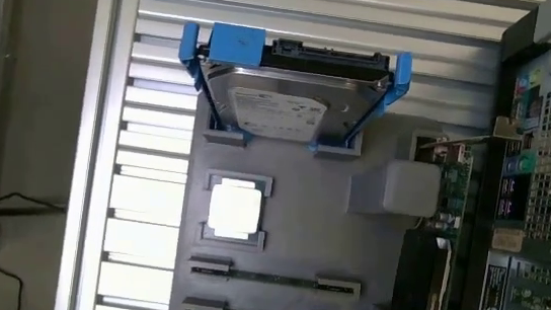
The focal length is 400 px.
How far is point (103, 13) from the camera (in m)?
0.357
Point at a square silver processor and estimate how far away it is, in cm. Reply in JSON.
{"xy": [235, 209], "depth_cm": 33.8}
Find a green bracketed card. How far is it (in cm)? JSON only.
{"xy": [424, 289], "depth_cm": 28.4}
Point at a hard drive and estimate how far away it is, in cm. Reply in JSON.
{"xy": [289, 106], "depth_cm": 25.1}
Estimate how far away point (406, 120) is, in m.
0.355
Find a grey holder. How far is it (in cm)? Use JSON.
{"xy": [324, 232], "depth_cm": 35.1}
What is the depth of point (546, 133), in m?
0.292
